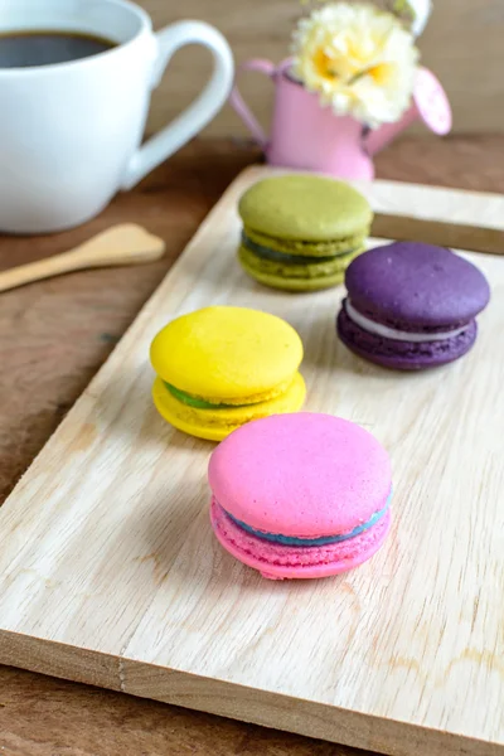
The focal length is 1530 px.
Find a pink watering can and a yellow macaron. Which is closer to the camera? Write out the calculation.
Pink watering can: at (329, 130), depth ≈ 54.6 cm
Yellow macaron: at (226, 369), depth ≈ 42.2 cm
Depths: 42.2 < 54.6
Answer: yellow macaron
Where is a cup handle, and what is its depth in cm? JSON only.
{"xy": [195, 107], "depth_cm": 54.2}
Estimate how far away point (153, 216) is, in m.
0.547
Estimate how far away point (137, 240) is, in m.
0.520
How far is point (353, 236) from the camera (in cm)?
48.9
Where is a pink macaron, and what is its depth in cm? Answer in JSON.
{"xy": [300, 495], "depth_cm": 38.2}
